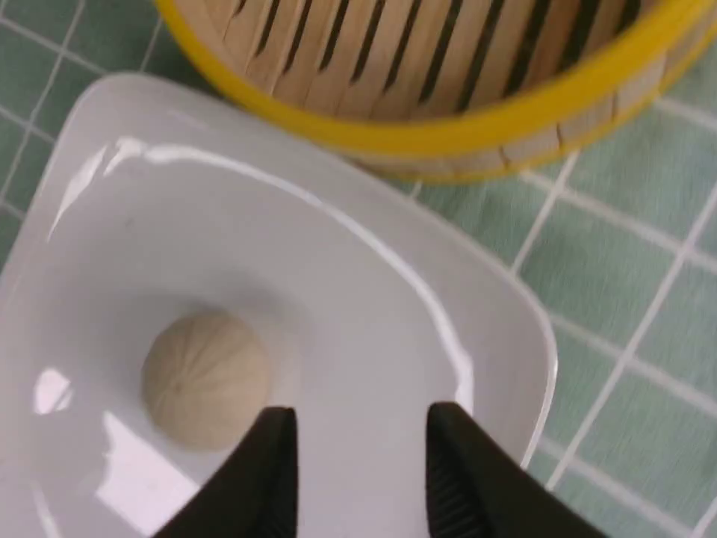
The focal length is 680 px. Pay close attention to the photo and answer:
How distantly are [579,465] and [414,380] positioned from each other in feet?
0.224

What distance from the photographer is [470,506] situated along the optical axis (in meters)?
0.086

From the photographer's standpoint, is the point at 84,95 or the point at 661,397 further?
the point at 84,95

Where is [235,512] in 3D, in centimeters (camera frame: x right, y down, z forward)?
(-1.5, 2.9, 8.0)

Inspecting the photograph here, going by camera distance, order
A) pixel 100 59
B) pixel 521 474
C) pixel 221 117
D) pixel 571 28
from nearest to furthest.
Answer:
pixel 521 474
pixel 571 28
pixel 221 117
pixel 100 59

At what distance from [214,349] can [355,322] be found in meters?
0.058

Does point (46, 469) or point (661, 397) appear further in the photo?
point (46, 469)

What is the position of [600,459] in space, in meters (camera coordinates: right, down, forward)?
(0.090, 0.071, 0.255)

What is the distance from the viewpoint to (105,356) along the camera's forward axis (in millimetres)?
326

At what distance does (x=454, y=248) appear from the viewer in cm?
25.7

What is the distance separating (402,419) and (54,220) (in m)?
0.201

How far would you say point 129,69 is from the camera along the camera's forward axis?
34.3 centimetres

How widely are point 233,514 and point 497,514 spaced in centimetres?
3.1

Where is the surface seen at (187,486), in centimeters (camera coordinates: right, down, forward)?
(-7.8, 9.9, 30.6)

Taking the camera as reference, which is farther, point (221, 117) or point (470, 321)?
point (221, 117)

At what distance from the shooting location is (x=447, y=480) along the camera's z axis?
98 millimetres

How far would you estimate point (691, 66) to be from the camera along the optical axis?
0.828 ft

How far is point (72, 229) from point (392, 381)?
0.181 m

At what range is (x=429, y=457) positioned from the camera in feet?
0.360

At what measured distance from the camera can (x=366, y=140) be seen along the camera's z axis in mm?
226

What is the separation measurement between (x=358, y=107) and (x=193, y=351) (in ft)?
0.386

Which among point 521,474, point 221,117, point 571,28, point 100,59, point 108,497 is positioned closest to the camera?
point 521,474

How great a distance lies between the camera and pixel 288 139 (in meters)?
0.283
